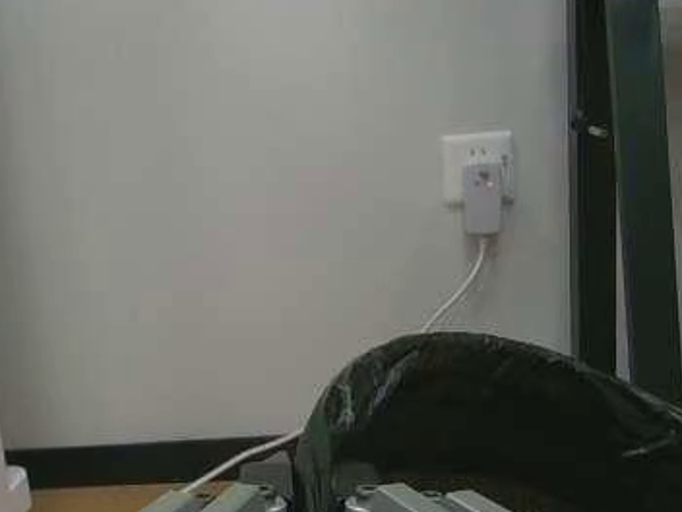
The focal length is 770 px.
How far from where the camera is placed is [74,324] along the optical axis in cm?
97.3

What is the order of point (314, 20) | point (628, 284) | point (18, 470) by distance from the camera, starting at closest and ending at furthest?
1. point (628, 284)
2. point (18, 470)
3. point (314, 20)

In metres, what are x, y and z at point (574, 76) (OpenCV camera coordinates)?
(0.241, -0.186, 0.831)

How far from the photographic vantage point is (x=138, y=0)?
910 mm

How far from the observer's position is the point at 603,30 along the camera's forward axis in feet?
2.568

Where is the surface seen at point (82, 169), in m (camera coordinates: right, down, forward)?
(-0.326, -0.109, 0.941)

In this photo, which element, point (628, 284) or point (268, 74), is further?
point (268, 74)

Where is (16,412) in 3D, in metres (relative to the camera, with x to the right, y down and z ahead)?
(-0.442, 0.212, 0.991)

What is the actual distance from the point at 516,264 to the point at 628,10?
1.161ft

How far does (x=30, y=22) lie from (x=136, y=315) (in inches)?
15.11

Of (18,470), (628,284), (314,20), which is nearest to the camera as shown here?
(628,284)

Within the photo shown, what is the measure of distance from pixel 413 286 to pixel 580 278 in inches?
8.11

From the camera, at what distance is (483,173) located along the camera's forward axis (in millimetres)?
919

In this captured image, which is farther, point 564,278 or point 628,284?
point 564,278

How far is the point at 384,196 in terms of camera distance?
0.951 meters

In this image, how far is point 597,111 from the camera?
2.648 feet

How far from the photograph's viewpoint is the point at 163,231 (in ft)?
3.133

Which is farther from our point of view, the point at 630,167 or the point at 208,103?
the point at 208,103

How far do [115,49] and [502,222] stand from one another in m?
0.516

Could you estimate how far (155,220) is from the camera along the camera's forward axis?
95.2cm

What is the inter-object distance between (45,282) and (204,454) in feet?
1.015

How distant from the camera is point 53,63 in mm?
920

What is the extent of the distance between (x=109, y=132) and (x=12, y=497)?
0.447 m
